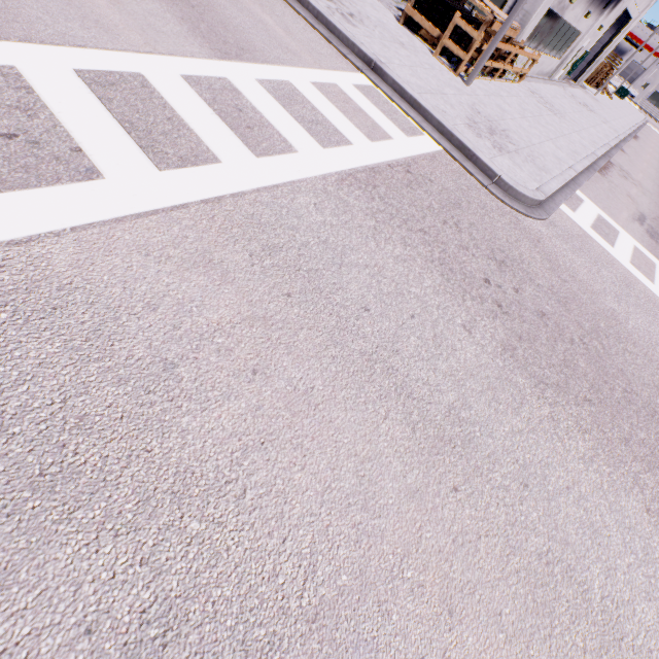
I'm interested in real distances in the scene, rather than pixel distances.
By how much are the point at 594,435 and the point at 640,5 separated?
37.4 metres

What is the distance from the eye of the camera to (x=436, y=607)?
2537 mm

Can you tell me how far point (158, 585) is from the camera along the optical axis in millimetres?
1977

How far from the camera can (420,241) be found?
5211 millimetres

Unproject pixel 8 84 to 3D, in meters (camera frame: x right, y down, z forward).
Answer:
(-3.40, -2.59, 3.49)

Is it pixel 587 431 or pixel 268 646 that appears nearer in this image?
pixel 268 646

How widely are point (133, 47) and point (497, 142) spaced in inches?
337

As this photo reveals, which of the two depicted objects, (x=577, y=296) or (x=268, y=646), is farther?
(x=577, y=296)

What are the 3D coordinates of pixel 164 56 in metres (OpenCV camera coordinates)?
(-2.50, -4.14, 4.99)

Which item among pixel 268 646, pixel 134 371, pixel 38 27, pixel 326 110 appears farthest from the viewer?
pixel 326 110

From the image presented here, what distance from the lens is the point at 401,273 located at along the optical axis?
4566 mm

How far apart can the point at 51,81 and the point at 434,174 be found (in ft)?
20.1

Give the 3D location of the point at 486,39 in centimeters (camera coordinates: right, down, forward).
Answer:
(625, -1153, 1311)

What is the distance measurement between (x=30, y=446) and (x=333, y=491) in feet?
6.83

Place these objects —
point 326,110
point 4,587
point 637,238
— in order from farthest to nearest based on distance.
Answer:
point 637,238, point 326,110, point 4,587

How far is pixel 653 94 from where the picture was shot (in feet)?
182

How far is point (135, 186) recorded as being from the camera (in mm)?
3471

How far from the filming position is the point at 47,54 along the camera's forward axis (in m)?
3.98

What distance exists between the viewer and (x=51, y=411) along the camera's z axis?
2.20m

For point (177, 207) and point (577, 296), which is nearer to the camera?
point (177, 207)

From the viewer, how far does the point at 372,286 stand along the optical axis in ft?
13.7

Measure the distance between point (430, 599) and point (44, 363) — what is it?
336 cm

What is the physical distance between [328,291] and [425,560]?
270 cm
